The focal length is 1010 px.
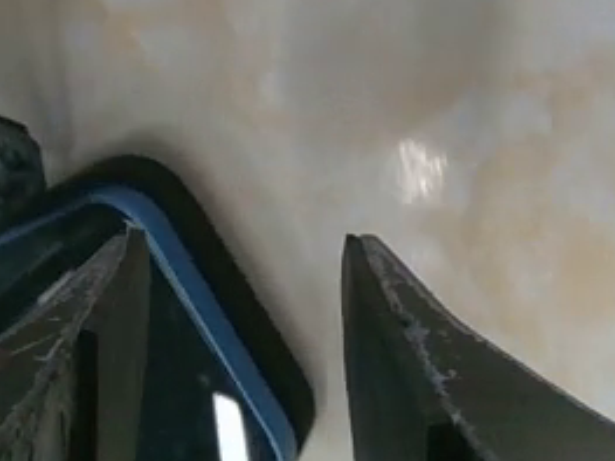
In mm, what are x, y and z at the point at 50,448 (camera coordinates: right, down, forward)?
(-21, 17, 82)

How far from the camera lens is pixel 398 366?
0.10 meters

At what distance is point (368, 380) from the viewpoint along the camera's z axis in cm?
12.4

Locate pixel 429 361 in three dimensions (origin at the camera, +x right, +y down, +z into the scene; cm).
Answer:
(1.1, 1.2, 9.7)

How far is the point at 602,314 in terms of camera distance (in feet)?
0.65

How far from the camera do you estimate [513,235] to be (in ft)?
0.64

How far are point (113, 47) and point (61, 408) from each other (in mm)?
125

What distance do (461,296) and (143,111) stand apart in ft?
0.24

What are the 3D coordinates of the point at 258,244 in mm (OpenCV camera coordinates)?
(-10, 3, 211)

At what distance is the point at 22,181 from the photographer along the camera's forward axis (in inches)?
7.89

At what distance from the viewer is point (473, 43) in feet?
0.59

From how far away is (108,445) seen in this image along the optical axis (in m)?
0.11

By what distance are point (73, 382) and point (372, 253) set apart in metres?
0.05

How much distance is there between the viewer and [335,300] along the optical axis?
212 mm

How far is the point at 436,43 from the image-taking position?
0.601 feet
